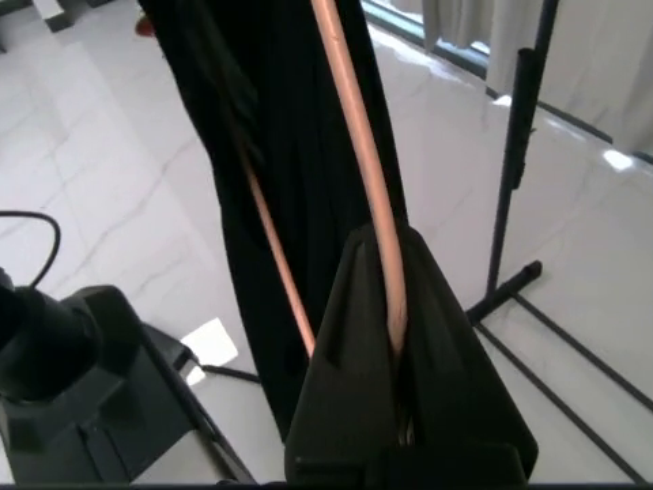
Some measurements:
The z-distance from the camera to the spot at pixel <45, 128> is 2.32 m.
Looking through the camera, the spot at pixel <585, 281> is about 1.25 m away.
From the viewpoint of this photo, the spot at pixel <197, 324> is 1.39 m away.
Looking through the camera, the spot at pixel <563, 468> is about 0.97 m away.
Measured from the camera, the spot at pixel <99, 215> is 1.80 m away.
